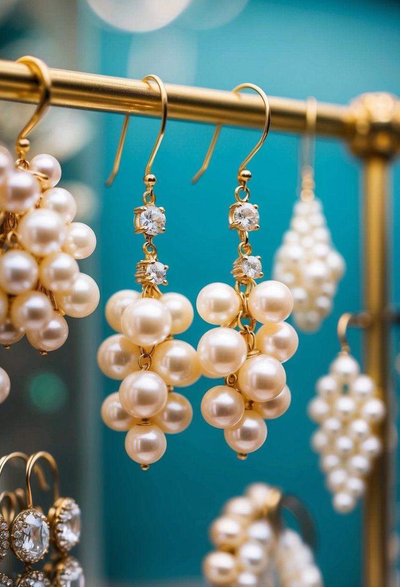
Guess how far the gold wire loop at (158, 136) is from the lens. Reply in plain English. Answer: The gold wire loop at (158, 136) lies at roughly 15.9 centimeters from the camera.
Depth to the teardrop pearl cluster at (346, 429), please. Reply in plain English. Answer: The range from the camera to the teardrop pearl cluster at (346, 429) is 20.5 centimeters.
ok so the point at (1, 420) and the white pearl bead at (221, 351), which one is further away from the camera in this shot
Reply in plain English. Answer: Between the point at (1, 420) and the white pearl bead at (221, 351), the object deeper in the scene is the point at (1, 420).
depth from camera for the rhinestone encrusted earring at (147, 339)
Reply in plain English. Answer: The rhinestone encrusted earring at (147, 339) appears at a camera distance of 14.5 centimeters.
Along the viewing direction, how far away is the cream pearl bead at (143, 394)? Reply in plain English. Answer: From where the picture was taken, the cream pearl bead at (143, 394) is about 14.5 centimeters away.
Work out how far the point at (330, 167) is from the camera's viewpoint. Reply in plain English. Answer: From the viewpoint of this photo, the point at (330, 167) is 27.1 centimeters away.
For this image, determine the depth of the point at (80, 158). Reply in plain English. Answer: The range from the camera to the point at (80, 158) is 23.9 centimeters.
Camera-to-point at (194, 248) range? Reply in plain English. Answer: The range from the camera to the point at (194, 248) is 25.2 centimeters.
